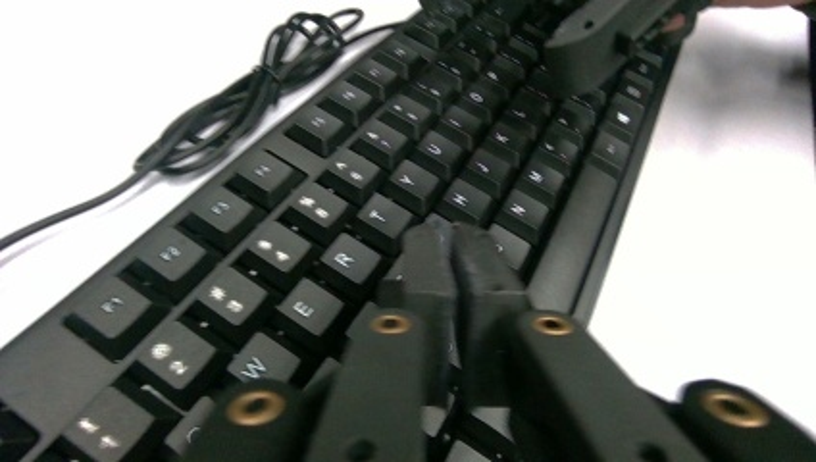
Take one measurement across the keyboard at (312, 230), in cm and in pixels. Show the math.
Physical size ≈ 24.5 cm
Endpoints: (34, 324), (655, 116)
Size in the image = √((655 − 34)² + (324 − 116)²) = 655 px
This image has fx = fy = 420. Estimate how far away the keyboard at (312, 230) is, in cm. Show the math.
Depth = focal length × physical size ÷ size in the image = 420 × 24.5 ÷ 655 = 15.7 cm
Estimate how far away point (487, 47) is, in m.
0.20
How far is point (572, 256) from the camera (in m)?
0.14
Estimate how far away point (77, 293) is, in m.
0.11
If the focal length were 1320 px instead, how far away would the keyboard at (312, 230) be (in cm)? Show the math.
Depth = focal length × physical size ÷ size in the image = 1320 × 24.5 ÷ 655 = 49.4 cm
